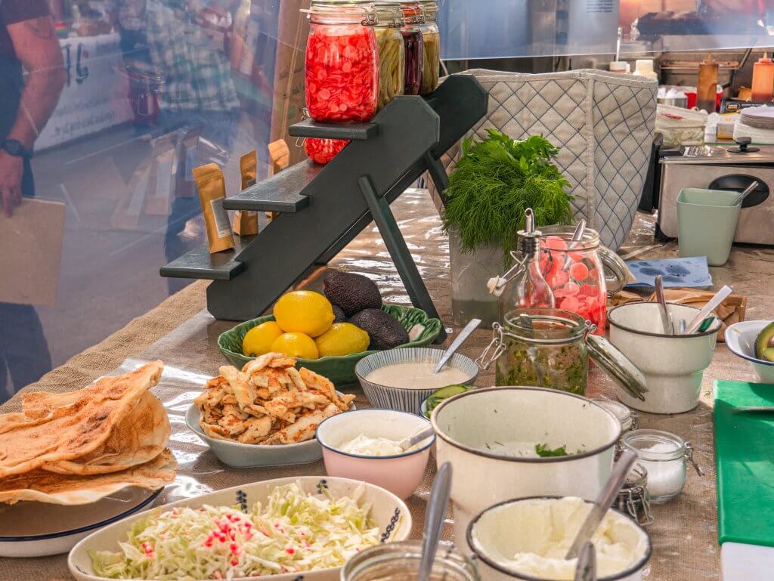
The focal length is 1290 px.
camera to the grey quilted fabric cover longer than camera to the white enamel pot at pixel column 528, row 426? Reply YES or NO.
YES
Depth to the bunch of fresh dill, please. [centimetres] A rough figure will do.
About 188 cm
I'd like the distance from the camera to point column 137, row 70. [centimetres] A rough figure will do.
About 290 cm
Any idea how far the jar of green pickles at pixel column 555, row 352 is from the white bowl with blue rim at pixel column 255, row 450, in centimetres? A rough figure will do.
About 37 cm
Please compute the straight-line distance between the white enamel pot at pixel column 528, row 426 and the green leaf-shaped ceramic bowl at pixel column 333, row 362. [centimetres] A rough figure will do.
About 42 cm
